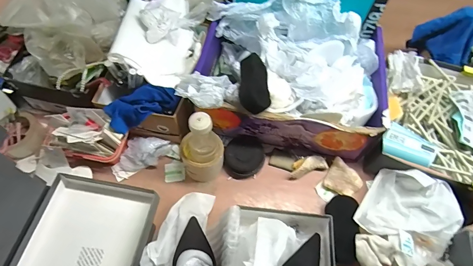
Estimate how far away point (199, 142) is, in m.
0.562
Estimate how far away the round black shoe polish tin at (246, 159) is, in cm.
67.1
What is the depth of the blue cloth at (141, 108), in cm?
64.5
